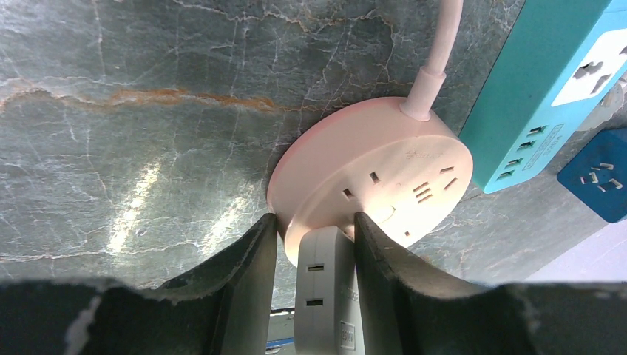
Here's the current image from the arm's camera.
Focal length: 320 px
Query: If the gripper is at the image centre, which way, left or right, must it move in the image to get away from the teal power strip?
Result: Left.
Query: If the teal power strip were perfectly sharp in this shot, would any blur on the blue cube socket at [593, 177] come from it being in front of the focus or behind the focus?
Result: Behind the focus.
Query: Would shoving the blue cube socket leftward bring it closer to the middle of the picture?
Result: Yes.
